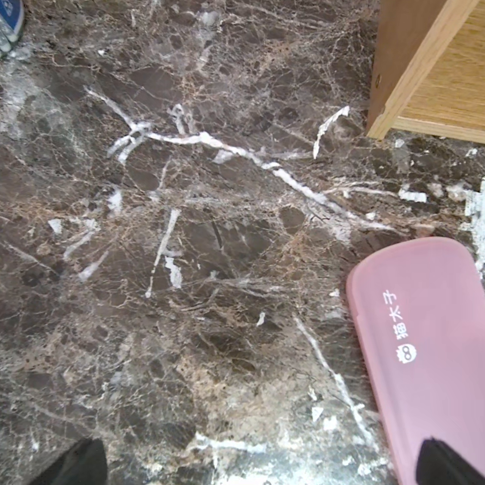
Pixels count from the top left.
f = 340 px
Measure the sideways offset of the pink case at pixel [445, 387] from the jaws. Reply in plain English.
I'd say 0.104 m to the right.

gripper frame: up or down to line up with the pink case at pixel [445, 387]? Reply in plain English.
In the gripper frame, pointing straight at the pink case at pixel [445, 387] requires the gripper to move down.

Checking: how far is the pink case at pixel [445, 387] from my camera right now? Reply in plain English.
The camera is 0.187 m from the pink case at pixel [445, 387].

